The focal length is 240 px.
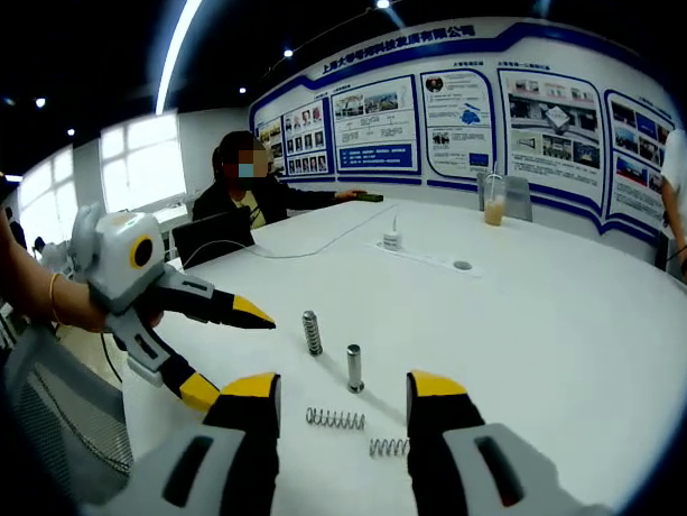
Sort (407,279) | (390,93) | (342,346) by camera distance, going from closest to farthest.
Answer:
(342,346) → (407,279) → (390,93)

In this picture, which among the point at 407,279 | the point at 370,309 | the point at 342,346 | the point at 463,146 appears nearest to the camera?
the point at 342,346

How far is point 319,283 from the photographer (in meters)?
0.42

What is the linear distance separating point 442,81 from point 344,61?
131.1cm

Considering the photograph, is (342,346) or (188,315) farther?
(342,346)

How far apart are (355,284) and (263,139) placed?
14.502ft

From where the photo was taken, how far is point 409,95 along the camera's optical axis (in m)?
1.86

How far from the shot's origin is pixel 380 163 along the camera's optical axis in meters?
2.45

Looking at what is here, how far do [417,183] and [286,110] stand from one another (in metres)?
2.49

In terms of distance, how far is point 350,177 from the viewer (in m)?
2.84

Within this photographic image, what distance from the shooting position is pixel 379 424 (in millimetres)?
169

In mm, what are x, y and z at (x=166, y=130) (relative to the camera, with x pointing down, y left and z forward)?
(-2430, 3336, 3008)

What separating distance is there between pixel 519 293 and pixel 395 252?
0.931ft

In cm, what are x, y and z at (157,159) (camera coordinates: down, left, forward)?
(-184.8, 344.6, 306.6)

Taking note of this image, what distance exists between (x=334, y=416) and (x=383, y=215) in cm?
73.8

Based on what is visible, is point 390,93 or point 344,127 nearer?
point 390,93

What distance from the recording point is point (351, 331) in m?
0.29

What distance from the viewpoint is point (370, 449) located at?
144 millimetres

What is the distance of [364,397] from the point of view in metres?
0.20

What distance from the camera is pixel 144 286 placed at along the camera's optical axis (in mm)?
148

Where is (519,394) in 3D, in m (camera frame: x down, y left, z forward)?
(0.139, -0.182, 0.161)

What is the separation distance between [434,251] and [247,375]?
45.0 centimetres

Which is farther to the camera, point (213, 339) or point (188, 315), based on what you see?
point (213, 339)
